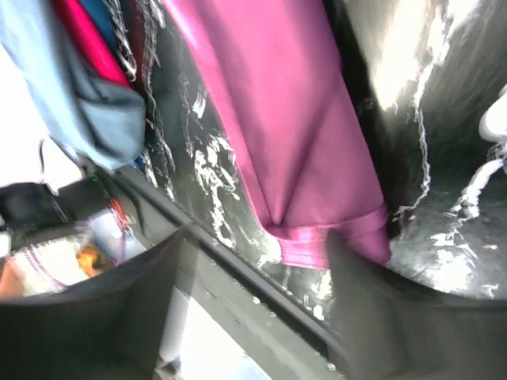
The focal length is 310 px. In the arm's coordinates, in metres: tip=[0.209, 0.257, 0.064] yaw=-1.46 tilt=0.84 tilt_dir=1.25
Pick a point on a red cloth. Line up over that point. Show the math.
Red cloth: pixel (74, 17)
Going straight down, the gripper lands at: (280, 216)
Error right in the image: about -0.226 m
Error up in the image: about 0.087 m
Image right, in the arm's axes = (cos(yaw), sin(yaw)) = (cos(-1.46), sin(-1.46)) = (0.111, -0.994)
Image up, in the arm's axes = (-sin(yaw), cos(yaw)) = (0.994, 0.111)
Move = error right * image right + error up * image up = -0.226 * (0.111, -0.994) + 0.087 * (0.994, 0.111) = (0.061, 0.234) m
New position = tip + move = (0.209, 0.257) + (0.061, 0.234) = (0.270, 0.491) m
Distance to move = sqrt(0.061^2 + 0.234^2) = 0.242 m
Lined up to begin with (within 0.02 m)? 0.242 >= 0.02, so no
